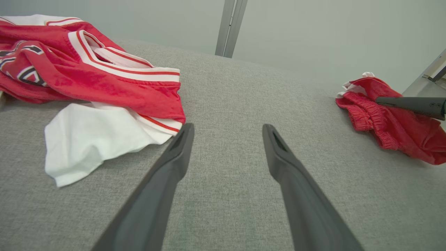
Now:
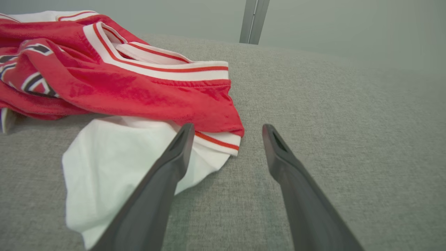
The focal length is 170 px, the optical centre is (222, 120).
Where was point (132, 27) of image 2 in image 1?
[115, 30]
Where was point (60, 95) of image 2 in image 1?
[48, 84]
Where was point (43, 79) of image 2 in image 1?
[35, 71]
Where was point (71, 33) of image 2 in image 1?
[58, 37]
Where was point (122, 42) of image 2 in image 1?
[100, 46]
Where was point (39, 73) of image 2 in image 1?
[32, 67]
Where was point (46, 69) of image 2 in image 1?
[39, 64]
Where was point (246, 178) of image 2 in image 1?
hidden
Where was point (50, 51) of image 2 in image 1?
[42, 51]
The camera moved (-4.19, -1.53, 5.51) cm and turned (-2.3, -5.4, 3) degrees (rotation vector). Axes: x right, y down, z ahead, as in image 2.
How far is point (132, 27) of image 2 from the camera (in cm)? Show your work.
Match in image 1: (115, 30)
Lens distortion: small
With the camera's turn undone = (115, 30) rotated by (2.3, 5.4, -3) degrees = (130, 31)
Parallax in y = 31 - 27 = 4 px, too small to triangulate
Estimated depth ~ 59.0 cm
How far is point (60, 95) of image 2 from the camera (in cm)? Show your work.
Match in image 1: (48, 84)
Lens distortion: too large to triangulate
Estimated depth ~ 10.9 cm
